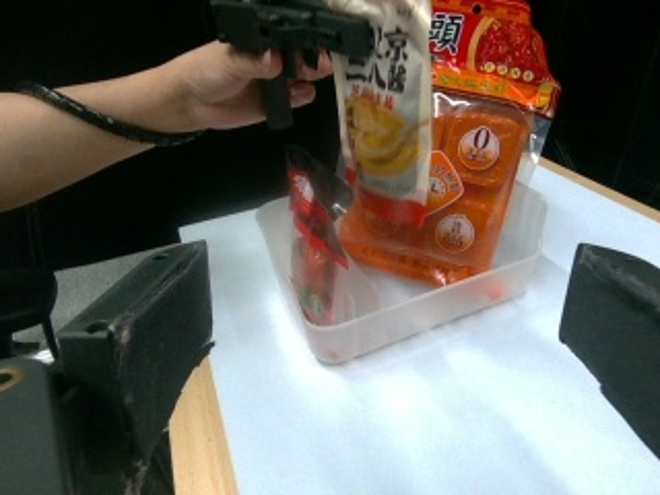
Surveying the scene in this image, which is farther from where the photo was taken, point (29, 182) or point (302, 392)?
point (29, 182)

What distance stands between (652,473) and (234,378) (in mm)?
297

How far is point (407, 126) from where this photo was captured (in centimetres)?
27.9

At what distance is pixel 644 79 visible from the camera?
1.332 meters

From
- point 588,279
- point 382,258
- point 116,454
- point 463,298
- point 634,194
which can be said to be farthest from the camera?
point 634,194

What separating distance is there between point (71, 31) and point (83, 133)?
88.3 cm

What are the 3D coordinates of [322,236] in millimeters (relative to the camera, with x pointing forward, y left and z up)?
(329, 5, 8)

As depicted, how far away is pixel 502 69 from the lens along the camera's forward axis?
0.390 meters

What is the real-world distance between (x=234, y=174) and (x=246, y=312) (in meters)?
1.178

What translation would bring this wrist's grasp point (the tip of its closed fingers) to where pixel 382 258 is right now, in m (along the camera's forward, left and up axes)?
(0.332, -0.041, -0.005)

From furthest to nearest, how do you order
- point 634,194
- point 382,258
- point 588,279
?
point 634,194
point 382,258
point 588,279

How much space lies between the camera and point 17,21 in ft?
3.335

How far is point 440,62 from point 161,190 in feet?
4.272

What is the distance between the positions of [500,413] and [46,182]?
413 millimetres

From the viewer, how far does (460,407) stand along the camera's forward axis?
32.5 cm

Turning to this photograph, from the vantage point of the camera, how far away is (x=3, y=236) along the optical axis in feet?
4.465

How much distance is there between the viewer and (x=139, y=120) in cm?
39.0

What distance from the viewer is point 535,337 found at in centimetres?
37.3

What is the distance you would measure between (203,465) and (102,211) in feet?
4.512

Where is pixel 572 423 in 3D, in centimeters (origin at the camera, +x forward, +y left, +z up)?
(30.4, -16.8, -12.2)

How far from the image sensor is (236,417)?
1.111ft

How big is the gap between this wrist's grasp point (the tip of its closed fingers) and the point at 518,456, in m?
0.247

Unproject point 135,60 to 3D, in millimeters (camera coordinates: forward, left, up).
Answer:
(1125, 486, 466)

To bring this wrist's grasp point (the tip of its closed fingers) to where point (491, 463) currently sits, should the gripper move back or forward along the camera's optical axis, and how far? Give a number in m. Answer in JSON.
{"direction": "forward", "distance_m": 0.176}

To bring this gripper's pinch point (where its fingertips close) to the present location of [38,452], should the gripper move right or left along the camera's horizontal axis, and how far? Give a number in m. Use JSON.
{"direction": "left", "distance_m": 0.040}

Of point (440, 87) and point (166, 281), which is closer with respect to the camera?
point (166, 281)

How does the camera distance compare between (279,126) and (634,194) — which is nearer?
(279,126)
